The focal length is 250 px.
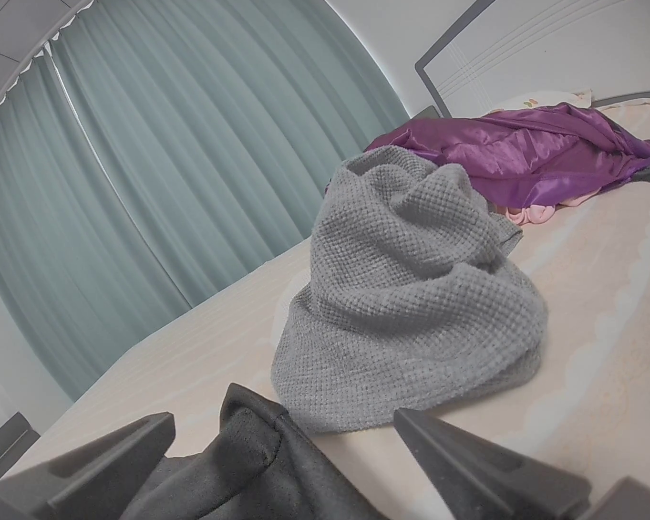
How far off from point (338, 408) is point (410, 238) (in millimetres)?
92

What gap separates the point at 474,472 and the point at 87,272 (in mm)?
1947

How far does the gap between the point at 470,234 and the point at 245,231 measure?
4.331ft

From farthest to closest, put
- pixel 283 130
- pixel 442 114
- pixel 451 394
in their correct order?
pixel 283 130 > pixel 442 114 > pixel 451 394

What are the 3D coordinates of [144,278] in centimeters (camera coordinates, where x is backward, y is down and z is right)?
(-125.5, 9.0, -109.5)

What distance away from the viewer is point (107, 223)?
1158 mm

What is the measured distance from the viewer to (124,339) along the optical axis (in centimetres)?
128.2

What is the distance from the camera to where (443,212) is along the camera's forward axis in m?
0.122

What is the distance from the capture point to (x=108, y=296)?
1.220 meters

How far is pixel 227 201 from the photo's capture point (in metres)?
1.282

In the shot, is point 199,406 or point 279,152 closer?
point 199,406

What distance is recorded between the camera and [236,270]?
1.349 metres

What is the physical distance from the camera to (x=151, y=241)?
123.1 centimetres

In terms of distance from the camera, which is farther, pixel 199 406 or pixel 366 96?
pixel 366 96

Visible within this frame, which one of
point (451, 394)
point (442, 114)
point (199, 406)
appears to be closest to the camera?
point (451, 394)

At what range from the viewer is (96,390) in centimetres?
51.1

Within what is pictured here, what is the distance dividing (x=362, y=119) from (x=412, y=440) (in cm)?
158.5

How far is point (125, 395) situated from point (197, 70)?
5.261 feet

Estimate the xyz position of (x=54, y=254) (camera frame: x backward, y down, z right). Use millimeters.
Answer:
(-1090, -107, -1842)

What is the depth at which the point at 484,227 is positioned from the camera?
11.3 centimetres

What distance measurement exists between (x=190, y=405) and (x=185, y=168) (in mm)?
1357

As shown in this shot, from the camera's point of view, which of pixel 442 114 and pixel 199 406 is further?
pixel 442 114

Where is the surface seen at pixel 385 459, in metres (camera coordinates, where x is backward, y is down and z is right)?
(-0.088, 0.085, 0.030)
